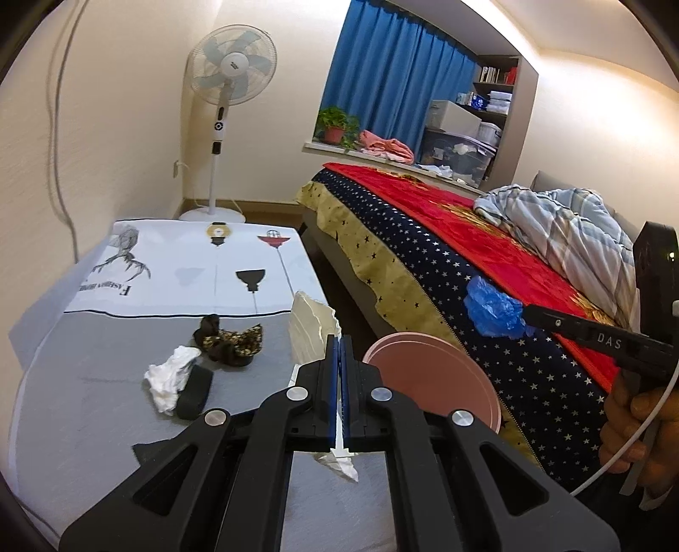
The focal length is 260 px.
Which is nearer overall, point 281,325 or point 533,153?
point 281,325

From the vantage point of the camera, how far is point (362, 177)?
3.028 ft

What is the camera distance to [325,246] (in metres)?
1.055

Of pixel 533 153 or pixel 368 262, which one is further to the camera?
pixel 533 153

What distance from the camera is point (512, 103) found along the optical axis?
1732 mm

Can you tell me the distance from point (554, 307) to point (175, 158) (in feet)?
4.975

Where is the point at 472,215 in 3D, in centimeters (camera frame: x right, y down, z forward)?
(52.4, -24.5, 91.9)

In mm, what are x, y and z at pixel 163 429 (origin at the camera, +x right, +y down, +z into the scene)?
(-186, 160, 194)

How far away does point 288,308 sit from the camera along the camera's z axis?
1.354ft

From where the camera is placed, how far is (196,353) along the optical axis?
274mm

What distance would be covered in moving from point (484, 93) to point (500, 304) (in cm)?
314.7

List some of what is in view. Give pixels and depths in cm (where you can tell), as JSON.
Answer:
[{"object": "standing fan", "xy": [231, 67], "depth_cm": 80.9}, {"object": "dark patterned scrunchie", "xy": [229, 340], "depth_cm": 29.5}, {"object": "crumpled silver-white foil wrapper", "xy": [312, 328], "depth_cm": 14.9}, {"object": "black band", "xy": [195, 392]}, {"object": "low table", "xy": [105, 404]}, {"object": "bed", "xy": [466, 237], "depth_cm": 55.3}]

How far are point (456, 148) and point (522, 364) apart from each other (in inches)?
90.01

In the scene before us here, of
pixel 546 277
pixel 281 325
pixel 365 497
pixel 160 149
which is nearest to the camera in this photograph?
pixel 365 497

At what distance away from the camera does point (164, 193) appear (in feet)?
3.087

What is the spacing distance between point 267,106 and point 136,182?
1.001m

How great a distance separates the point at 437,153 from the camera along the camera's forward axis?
2242 millimetres

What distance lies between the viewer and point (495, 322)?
0.624 feet
